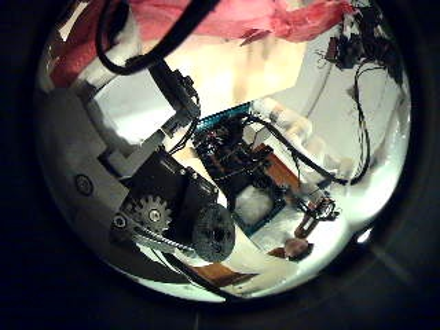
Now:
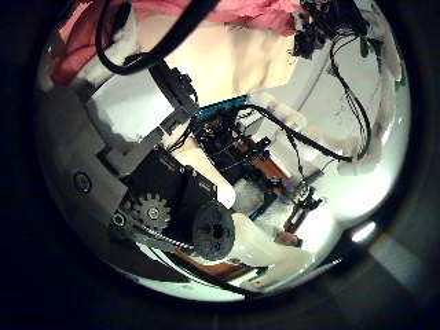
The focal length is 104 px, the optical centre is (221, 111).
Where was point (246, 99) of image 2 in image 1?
[250, 107]
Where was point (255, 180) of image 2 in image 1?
[263, 187]
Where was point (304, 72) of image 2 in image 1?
[313, 72]
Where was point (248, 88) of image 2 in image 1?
[248, 96]
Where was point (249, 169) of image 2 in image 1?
[257, 176]
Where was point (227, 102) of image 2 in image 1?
[231, 110]
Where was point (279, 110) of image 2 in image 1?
[284, 117]
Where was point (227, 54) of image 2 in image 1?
[219, 65]
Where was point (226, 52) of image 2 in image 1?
[217, 64]
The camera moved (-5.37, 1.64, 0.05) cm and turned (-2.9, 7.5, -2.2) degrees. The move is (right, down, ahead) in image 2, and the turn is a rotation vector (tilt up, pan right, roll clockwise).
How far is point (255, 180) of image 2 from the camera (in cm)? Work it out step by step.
In image 1: (263, 187)
Lens distortion: too large to triangulate
Estimated depth ≈ 62.5 cm
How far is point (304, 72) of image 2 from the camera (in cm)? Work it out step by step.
In image 1: (313, 72)
Lens distortion: too large to triangulate
Estimated depth ≈ 87.1 cm
